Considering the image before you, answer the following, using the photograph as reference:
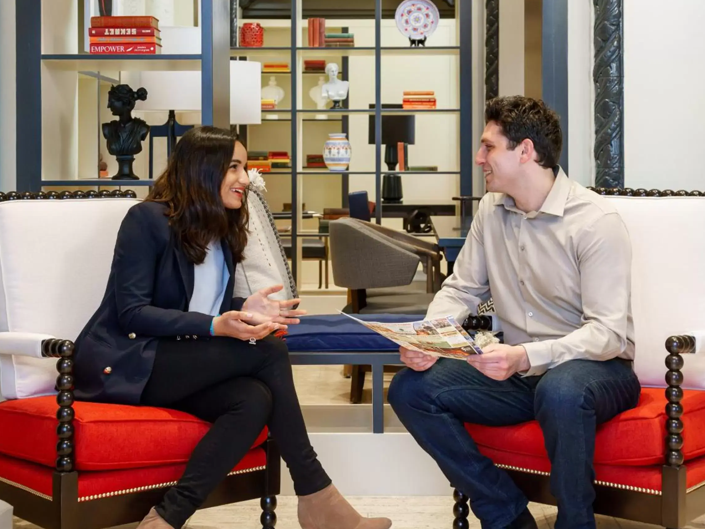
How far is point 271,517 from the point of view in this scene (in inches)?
107

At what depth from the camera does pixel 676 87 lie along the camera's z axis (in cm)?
324

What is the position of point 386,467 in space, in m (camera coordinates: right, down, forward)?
(0.11, 0.68, 3.23)

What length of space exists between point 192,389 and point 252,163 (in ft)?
16.3

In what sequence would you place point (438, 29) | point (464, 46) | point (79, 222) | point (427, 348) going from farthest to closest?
point (438, 29) → point (464, 46) → point (79, 222) → point (427, 348)

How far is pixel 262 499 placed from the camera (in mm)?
2708

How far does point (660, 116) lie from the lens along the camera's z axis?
10.7ft

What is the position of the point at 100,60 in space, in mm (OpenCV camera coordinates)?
(-876, -708, 3343)

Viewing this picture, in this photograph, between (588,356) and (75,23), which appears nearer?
(588,356)

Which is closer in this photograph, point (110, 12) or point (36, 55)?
point (36, 55)

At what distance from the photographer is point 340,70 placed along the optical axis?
819 centimetres

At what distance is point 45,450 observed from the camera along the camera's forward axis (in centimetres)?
241

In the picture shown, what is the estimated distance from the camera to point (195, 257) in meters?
2.61

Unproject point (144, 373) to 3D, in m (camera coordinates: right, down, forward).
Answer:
(-0.54, 0.28, 2.52)

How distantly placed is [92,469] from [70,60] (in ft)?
5.15

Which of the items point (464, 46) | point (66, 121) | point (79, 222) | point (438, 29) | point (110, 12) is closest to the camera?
point (79, 222)

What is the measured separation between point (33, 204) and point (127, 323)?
0.54 metres

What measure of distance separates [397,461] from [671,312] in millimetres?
1025

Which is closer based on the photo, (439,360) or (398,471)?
(439,360)

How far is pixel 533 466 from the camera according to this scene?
2.51 meters

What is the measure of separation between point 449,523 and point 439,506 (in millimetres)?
167

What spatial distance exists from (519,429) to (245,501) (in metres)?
1.11

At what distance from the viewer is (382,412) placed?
10.6 feet
